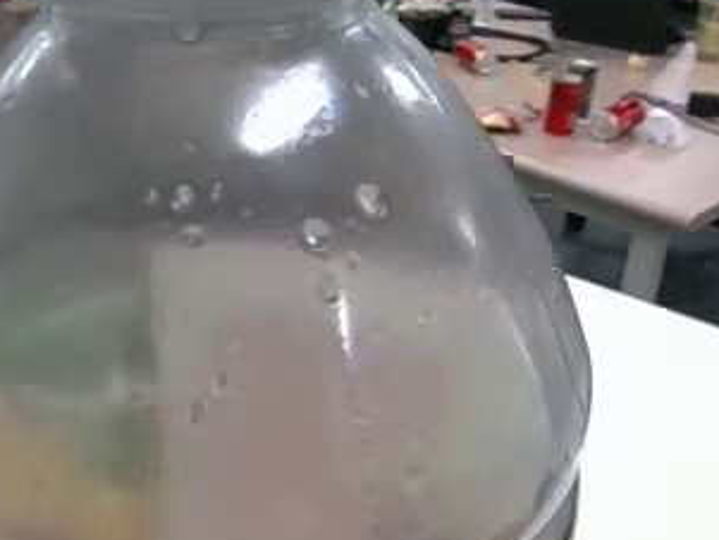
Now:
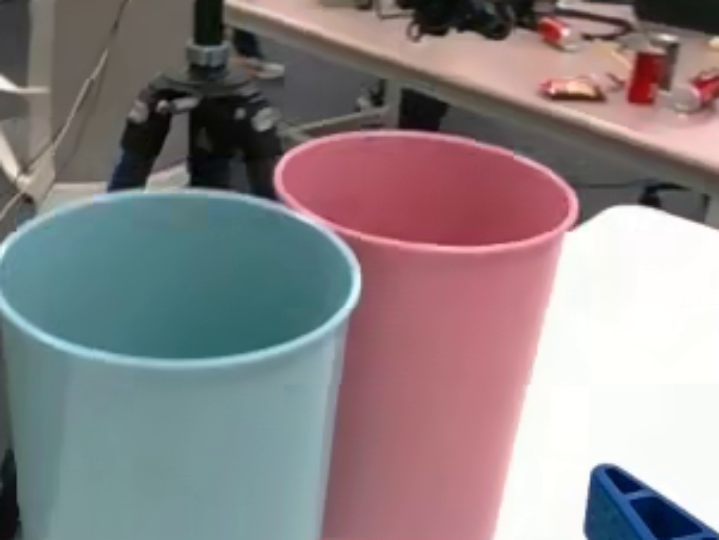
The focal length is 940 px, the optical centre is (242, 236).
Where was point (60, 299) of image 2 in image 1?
out of view
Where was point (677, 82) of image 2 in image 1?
[595, 109]
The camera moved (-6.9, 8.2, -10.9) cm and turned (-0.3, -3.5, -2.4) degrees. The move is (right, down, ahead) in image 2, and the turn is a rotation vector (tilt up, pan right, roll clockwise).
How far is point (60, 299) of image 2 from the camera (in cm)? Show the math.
Match in image 1: out of view, so can't triangulate
Estimated depth: about 47.4 cm
